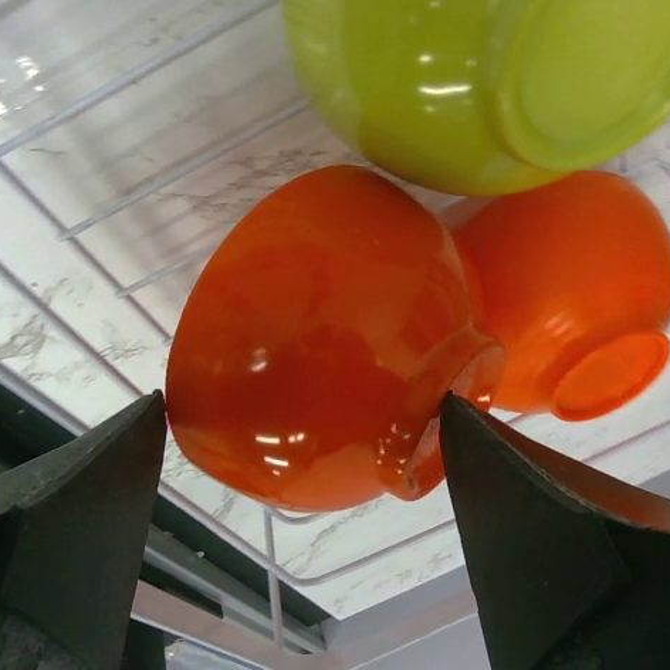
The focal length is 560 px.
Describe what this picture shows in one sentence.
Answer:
Two dark gripper fingers are positioned around a shiny orange-red bowl in a white wire rack, with another orange bowl and a yellow-green bowl beside it.
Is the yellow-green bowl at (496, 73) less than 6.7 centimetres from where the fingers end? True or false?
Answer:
false
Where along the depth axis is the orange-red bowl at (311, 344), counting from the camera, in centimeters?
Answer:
From the look of it, the orange-red bowl at (311, 344) is 12.6 centimetres from the camera.
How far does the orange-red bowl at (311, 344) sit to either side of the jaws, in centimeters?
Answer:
Measured sideways from the fingers, the position of the orange-red bowl at (311, 344) is 0.3 centimetres right.
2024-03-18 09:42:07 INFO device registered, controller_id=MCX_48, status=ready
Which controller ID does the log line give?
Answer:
MCX_48
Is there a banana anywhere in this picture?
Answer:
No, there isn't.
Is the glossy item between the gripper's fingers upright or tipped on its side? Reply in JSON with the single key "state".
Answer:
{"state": "tipped on its side"}
